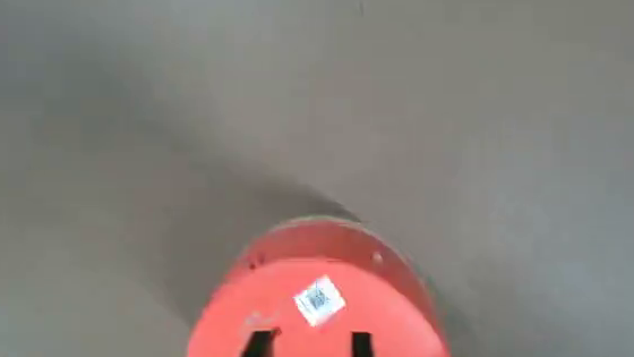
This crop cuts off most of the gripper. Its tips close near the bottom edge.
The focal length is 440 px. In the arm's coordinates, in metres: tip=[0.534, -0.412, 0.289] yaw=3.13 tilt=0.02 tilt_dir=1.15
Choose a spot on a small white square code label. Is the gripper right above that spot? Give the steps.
Small white square code label: pixel (319, 302)
Where the gripper would land: (326, 269)
Gap right in the picture ≈ -0.005 m
Gap up in the picture ≈ -0.020 m
Picture right, in the arm's axes = (cos(yaw), sin(yaw)) = (cos(3.13), sin(3.13)) = (-1.000, 0.012)
Picture up, in the arm's axes = (-sin(yaw), cos(yaw)) = (-0.012, -1.000)
Move = gap right · picture right + gap up · picture up = -0.005 · (-1.000, 0.012) + (-0.020) · (-0.012, -1.000) = (0.005, 0.020) m
Target = tip + move = (0.534, -0.412) + (0.005, 0.020) = (0.539, -0.392) m
Length of the move = √(0.005² + 0.020²) = 0.021 m
Lined up (within 0.02 m)? 0.021 ≥ 0.02, so no
